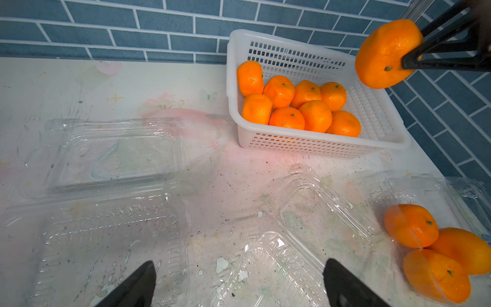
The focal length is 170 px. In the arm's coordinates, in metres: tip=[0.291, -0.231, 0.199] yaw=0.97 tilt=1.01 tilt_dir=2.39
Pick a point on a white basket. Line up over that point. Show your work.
White basket: at (305, 146)
Going straight down, the gripper lands at: (210, 267)
Gap right in the image ≈ 0.177 m
Gap up in the image ≈ 0.204 m
Image right, in the arm's axes = (cos(yaw), sin(yaw)) = (cos(0.97), sin(0.97)) = (0.565, 0.825)
Image up, in the arm's axes = (-sin(yaw), cos(yaw)) = (-0.825, 0.565)
Move = gap right · image right + gap up · image up = 0.177 · (0.565, 0.825) + 0.204 · (-0.825, 0.565) = (-0.068, 0.261) m
Target = tip + move = (0.291, -0.231) + (-0.068, 0.261) = (0.223, 0.030) m
Length of the move = √((-0.068)² + 0.261²) = 0.270 m
Lined up before the move (within 0.02 m)? 0.270 ≥ 0.02, so no
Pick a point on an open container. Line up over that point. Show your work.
Open container: at (106, 239)
Going straight down, the gripper lands at: (210, 267)
Gap right in the image ≈ -0.151 m
Gap up in the image ≈ 0.032 m
Image right, in the arm's axes = (cos(yaw), sin(yaw)) = (cos(0.97), sin(0.97)) = (0.565, 0.825)
Image up, in the arm's axes = (-sin(yaw), cos(yaw)) = (-0.825, 0.565)
Move = gap right · image right + gap up · image up = -0.151 · (0.565, 0.825) + 0.032 · (-0.825, 0.565) = (-0.112, -0.106) m
Target = tip + move = (0.291, -0.231) + (-0.112, -0.106) = (0.179, -0.337) m
Length of the move = √((-0.112)² + (-0.106)²) = 0.154 m
Lined up before the move (within 0.02 m)? 0.154 ≥ 0.02, so no
